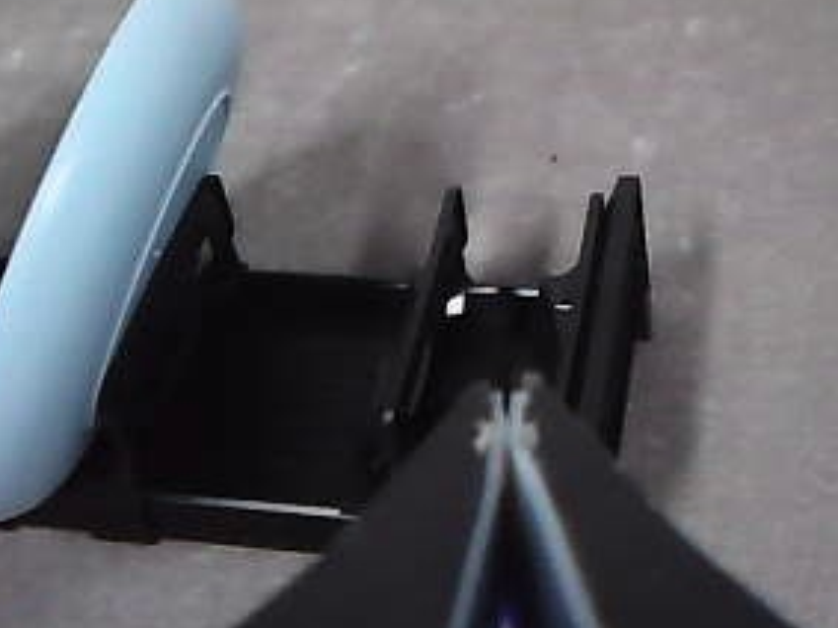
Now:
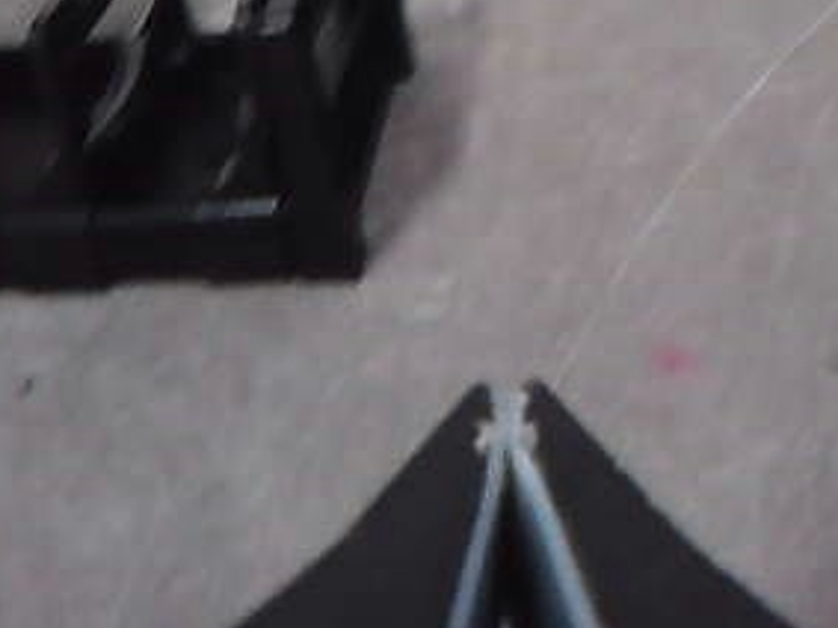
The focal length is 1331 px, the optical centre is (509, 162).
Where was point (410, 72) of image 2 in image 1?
[649, 333]
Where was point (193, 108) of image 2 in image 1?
[472, 364]
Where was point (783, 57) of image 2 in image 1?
out of view
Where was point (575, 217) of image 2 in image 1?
[796, 547]
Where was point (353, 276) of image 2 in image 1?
hidden
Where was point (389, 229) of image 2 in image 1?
hidden
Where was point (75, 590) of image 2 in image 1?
out of view
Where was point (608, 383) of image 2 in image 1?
out of view
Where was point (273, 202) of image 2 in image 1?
hidden
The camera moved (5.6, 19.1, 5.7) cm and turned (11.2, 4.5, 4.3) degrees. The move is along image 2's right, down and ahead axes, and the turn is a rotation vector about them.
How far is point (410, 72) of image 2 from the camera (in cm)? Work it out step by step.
Same point in image 1: (649, 333)
Lens distortion: small
Without the rotation = (649, 333) rotated by (-11.2, -4.5, -4.3) degrees = (571, 598)
Shift in y = 598 - 72 = 526 px
Pixels from centre = 598 - 162 = 436 px
Depth = (focal length · move down - pixels from centre · move ahead) / shift = (1331 · 19.1 - 436 · 5.7) / 526 = (25422.1 - 2485.2) / 526 = 22936.9 / 526 = 43.6 cm
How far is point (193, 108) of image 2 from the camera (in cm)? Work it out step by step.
Same point in image 1: (472, 364)
Lens distortion: small
Without the rotation = (472, 364) rotated by (-11.2, -4.5, -4.3) degrees = (388, 650)
Shift in y = 650 - 108 = 542 px
Pixels from centre = 650 - 162 = 488 px
Depth = (focal length · move down - pixels from centre · move ahead) / shift = (1331 · 19.1 - 488 · 5.7) / 542 = (25422.1 - 2781.6) / 542 = 22640.5 / 542 = 41.8 cm
